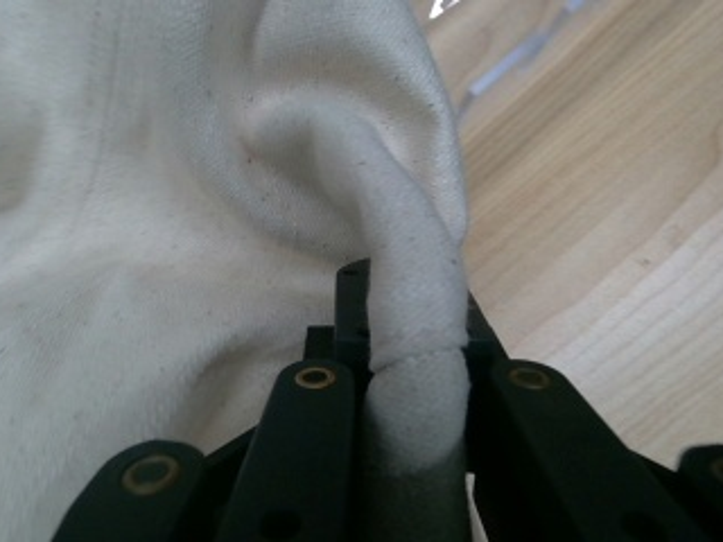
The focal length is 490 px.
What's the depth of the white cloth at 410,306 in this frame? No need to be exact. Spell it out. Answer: Seventy-nine millimetres
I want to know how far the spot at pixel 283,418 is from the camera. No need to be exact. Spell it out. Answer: Sixty-three millimetres
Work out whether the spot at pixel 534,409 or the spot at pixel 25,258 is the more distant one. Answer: The spot at pixel 25,258
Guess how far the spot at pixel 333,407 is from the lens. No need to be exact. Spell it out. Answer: Sixty-five millimetres
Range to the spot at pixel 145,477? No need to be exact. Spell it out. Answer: Fifty-six millimetres
